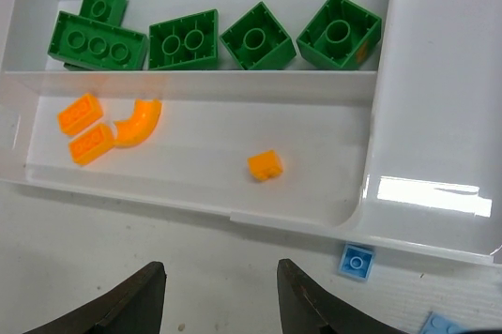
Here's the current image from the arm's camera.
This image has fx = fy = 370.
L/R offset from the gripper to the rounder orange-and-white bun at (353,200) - not in this picture
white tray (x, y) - (166,185)
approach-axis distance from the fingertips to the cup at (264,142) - not in view
